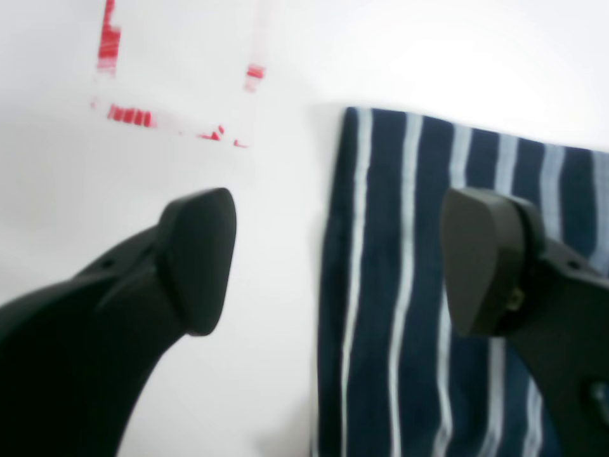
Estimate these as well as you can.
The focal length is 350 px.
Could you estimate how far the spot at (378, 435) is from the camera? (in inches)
~6.9 inches
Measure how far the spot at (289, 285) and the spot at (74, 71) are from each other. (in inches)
~6.3 inches
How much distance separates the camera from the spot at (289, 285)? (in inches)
~7.2 inches
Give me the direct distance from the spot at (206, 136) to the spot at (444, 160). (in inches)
~5.0 inches
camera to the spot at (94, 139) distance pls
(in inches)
~7.7 inches
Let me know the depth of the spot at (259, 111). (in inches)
~7.4 inches
